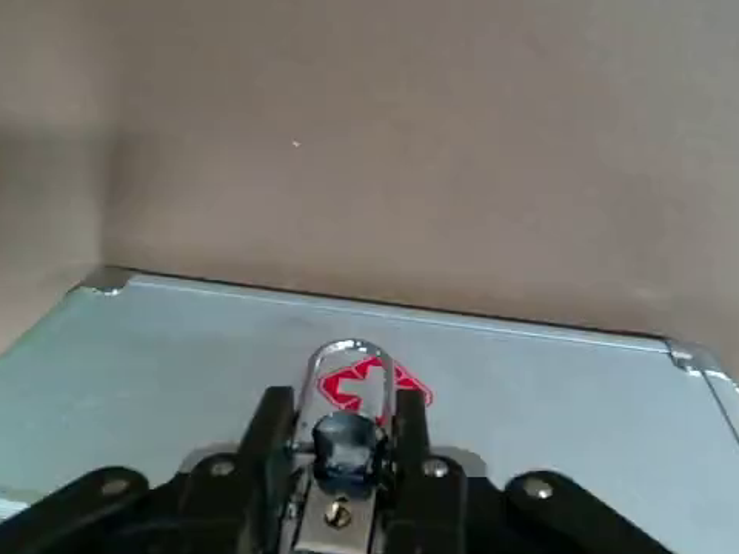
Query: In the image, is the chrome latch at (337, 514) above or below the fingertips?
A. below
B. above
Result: A
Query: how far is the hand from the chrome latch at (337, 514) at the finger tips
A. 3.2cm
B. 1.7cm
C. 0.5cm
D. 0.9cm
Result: A
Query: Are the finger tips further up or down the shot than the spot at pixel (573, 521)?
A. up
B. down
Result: A
